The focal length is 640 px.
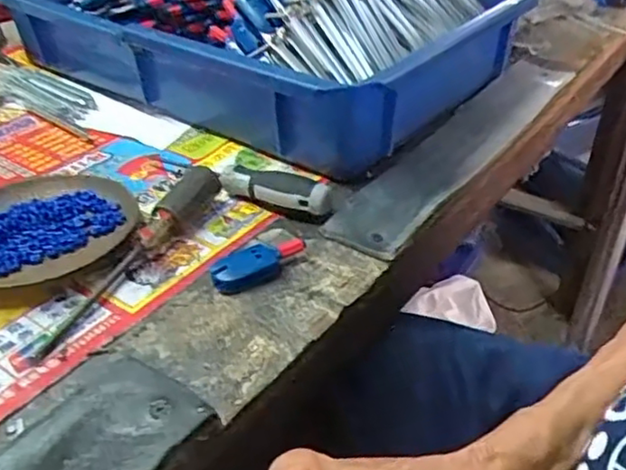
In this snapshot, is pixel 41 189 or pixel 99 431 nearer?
pixel 99 431

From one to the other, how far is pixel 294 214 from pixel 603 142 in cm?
86.6

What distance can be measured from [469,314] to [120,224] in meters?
0.493

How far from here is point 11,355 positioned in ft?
1.047

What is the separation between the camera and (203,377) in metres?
0.305

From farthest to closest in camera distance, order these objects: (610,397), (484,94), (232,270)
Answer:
(484,94) > (232,270) > (610,397)

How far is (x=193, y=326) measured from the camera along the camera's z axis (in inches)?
13.20

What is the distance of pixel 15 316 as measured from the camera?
1.134ft

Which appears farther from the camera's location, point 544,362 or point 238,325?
point 544,362

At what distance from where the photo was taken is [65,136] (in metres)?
0.526

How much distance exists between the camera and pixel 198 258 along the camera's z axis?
38.3cm

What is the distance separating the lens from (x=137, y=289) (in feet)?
1.176

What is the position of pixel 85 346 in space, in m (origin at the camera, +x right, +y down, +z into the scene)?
(-0.114, 0.056, 0.323)

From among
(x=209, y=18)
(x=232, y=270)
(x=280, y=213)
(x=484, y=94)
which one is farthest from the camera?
(x=209, y=18)

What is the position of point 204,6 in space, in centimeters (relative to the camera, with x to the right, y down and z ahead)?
(-10.8, -22.7, 64.2)

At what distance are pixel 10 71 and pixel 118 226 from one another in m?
0.333

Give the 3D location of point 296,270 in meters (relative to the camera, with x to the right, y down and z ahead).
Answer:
(-0.010, 0.021, 0.373)

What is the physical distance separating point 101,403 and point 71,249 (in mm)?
135

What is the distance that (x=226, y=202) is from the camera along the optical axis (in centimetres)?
43.3

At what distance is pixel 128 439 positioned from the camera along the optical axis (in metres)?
0.263

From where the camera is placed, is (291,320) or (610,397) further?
(291,320)

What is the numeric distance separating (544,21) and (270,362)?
0.596m

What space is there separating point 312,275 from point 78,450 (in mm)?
160
